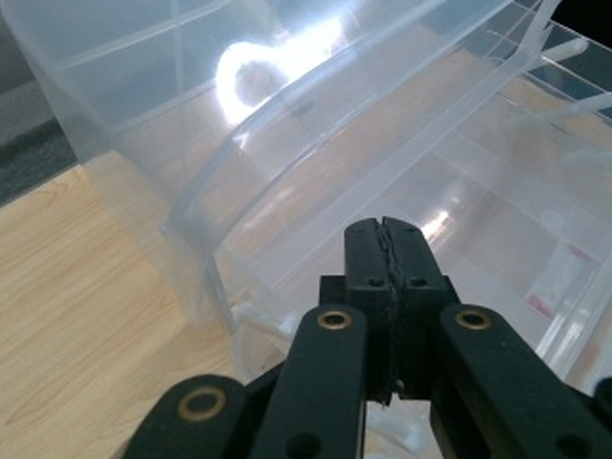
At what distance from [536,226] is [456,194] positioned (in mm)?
81

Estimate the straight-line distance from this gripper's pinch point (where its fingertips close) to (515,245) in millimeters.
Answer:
312

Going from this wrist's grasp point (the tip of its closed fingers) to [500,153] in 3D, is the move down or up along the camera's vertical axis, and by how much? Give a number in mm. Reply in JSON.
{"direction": "up", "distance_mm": 88}

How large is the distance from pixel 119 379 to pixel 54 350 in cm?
5.9

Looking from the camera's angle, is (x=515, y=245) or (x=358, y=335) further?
(x=515, y=245)

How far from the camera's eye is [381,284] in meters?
0.083

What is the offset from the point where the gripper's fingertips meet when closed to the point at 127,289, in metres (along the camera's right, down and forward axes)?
(-0.170, 0.044, 0.253)

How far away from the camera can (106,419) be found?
0.310 metres

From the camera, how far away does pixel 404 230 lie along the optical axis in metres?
0.107

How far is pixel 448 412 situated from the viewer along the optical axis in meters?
0.071

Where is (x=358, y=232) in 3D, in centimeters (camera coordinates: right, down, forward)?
(1.4, 0.1, 10.9)

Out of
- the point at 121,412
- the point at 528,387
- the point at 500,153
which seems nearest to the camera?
the point at 528,387

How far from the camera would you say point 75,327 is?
1.139 ft

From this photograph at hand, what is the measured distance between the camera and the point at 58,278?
0.371 metres

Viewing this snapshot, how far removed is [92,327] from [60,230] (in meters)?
0.107

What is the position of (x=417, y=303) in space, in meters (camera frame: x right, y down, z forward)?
(0.022, 0.014, 0.078)

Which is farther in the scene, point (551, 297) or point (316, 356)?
point (551, 297)

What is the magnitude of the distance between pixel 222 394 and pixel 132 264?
349 mm

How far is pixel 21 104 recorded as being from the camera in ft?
4.318

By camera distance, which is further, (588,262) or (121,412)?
(588,262)

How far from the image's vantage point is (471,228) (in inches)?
14.89

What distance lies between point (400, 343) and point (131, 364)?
1.003 ft

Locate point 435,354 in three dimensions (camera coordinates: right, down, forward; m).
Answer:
(0.024, 0.024, 0.076)

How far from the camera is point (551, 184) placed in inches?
15.94

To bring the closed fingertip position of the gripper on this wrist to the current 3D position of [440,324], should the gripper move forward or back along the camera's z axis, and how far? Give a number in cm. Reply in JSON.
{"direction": "back", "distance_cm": 4.2}

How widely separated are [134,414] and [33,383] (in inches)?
3.21

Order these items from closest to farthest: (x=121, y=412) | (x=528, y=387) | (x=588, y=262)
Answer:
(x=528, y=387)
(x=121, y=412)
(x=588, y=262)
